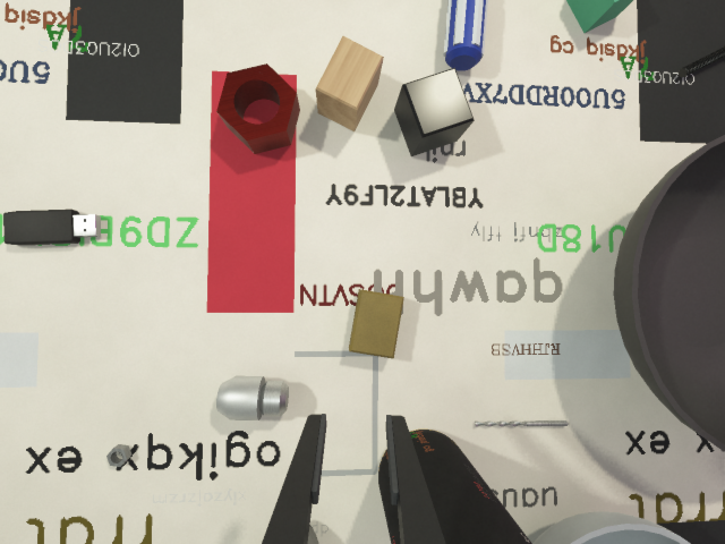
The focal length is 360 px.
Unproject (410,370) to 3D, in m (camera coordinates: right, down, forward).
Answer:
(0.029, 0.059, 0.216)

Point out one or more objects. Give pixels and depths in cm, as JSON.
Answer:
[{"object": "nut", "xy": [117, 460], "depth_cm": 19.9}, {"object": "block", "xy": [376, 323], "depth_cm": 20.1}, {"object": "cube", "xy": [433, 111], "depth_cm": 19.1}, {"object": "plug", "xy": [252, 398], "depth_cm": 18.6}]

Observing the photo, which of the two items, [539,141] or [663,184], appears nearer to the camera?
[663,184]

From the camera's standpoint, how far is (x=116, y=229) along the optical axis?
206 mm

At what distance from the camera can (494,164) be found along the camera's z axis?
0.224 metres

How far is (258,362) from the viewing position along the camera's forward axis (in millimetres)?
209

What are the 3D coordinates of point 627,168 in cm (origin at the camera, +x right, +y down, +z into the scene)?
(17.1, -6.7, 23.1)

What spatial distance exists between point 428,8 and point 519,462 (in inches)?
11.32

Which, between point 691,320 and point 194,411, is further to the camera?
point 691,320

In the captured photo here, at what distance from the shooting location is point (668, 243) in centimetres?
22.6

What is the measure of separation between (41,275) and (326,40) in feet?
0.708

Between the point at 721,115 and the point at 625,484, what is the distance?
248 mm

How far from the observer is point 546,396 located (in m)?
0.221

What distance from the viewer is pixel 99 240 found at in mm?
205

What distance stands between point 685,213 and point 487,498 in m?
0.215

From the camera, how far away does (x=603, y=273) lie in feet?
0.745

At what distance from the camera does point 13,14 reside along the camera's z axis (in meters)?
0.206
